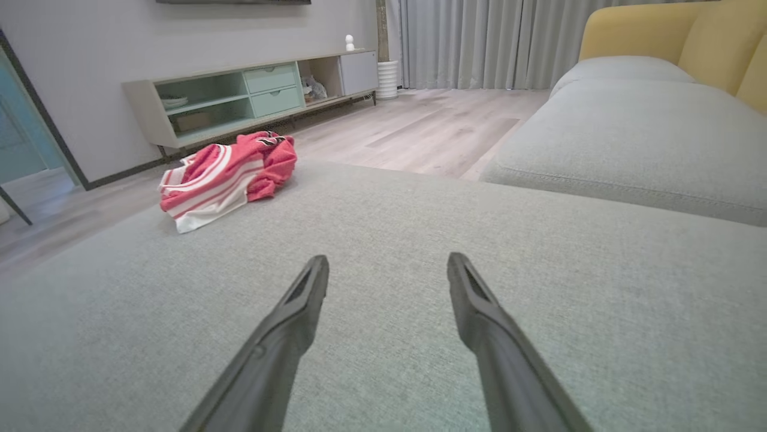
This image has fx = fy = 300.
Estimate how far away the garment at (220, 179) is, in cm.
37.2
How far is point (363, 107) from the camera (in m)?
2.936
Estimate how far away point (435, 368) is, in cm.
16.7
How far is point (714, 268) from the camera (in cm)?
20.6
